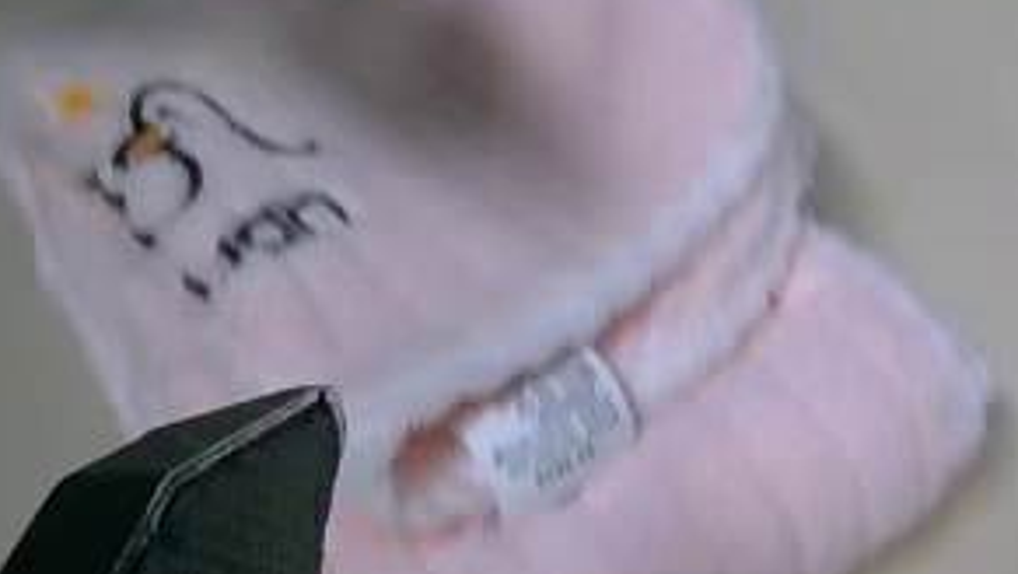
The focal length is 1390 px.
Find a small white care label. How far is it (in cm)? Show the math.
Pixel: (561, 425)
Edges: (480, 479), (624, 392)
Apparent size = sqrt((624 - 480)^2 + (479 - 392)^2) = 168 px
Real size ≈ 2.8 cm
Distance = focal length * real size / apparent size = 1390 * 2.8 / 168 = 23.2 cm
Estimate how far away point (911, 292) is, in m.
0.258
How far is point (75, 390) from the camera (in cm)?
24.9
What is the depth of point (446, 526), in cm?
22.9
